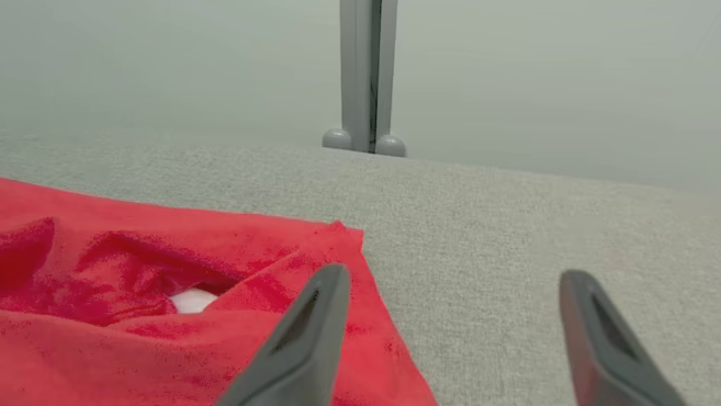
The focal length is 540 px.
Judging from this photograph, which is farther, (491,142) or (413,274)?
(491,142)

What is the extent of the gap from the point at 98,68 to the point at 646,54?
67.8 centimetres

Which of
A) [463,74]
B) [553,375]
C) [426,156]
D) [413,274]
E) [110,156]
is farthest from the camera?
[426,156]

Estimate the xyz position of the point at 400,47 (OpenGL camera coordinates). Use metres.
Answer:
(0.049, 0.186, -0.663)

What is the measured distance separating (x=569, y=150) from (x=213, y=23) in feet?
1.521

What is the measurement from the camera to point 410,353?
0.239 metres

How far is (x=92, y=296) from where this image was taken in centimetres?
22.8

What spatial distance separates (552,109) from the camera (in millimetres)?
653

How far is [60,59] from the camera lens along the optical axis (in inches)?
29.94

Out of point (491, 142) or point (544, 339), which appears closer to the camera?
point (544, 339)

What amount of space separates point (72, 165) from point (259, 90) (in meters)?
0.358

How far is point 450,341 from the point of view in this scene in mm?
245

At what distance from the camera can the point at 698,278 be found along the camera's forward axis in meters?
0.290

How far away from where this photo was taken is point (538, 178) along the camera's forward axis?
407mm

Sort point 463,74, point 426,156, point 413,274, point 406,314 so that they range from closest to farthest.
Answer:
point 406,314
point 413,274
point 463,74
point 426,156

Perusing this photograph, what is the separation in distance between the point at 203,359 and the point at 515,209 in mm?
237

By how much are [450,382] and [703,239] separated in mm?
226

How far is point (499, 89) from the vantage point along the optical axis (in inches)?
25.93

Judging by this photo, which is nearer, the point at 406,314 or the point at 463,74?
the point at 406,314

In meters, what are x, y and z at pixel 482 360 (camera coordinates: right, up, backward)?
(0.055, -0.072, -0.235)

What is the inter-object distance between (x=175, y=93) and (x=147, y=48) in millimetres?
59

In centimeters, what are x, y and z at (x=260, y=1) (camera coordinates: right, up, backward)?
(-11.1, 23.2, -66.9)

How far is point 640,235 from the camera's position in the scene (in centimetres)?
33.0
